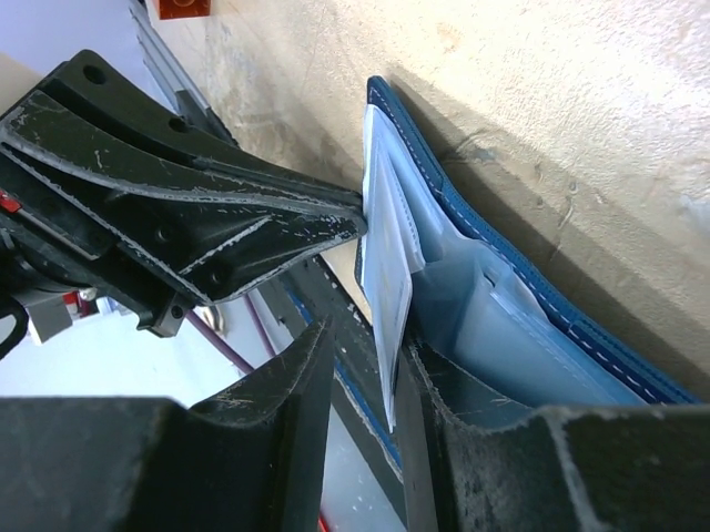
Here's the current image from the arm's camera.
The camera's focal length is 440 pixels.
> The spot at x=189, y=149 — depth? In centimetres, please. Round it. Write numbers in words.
Sixteen centimetres
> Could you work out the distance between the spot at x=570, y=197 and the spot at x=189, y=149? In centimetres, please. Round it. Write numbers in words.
Thirteen centimetres
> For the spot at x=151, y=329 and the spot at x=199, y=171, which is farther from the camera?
The spot at x=151, y=329
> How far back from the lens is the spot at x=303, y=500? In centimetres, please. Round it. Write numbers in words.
Nine centimetres
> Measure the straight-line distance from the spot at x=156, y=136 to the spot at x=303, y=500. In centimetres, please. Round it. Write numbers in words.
Thirteen centimetres
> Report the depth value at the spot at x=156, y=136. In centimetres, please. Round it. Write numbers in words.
Sixteen centimetres
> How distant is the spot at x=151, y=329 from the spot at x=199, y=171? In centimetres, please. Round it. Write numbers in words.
Seven centimetres
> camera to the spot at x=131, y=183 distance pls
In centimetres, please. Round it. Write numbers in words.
Fourteen centimetres
